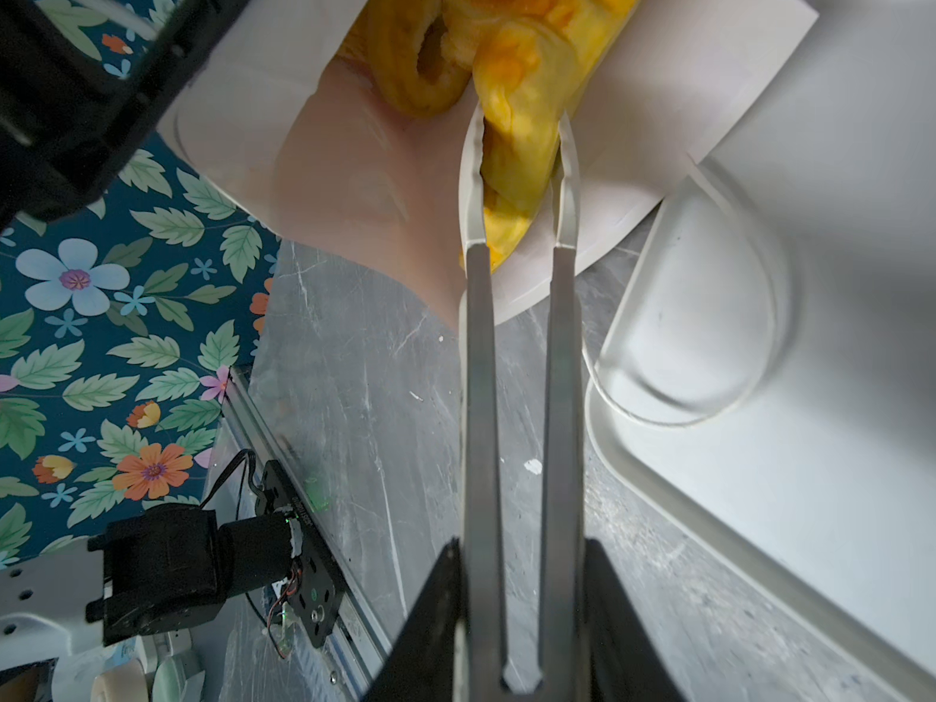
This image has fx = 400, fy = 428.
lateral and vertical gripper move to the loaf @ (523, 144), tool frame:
4 millimetres to the right; 79 millimetres up
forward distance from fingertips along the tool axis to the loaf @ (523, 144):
101 millimetres
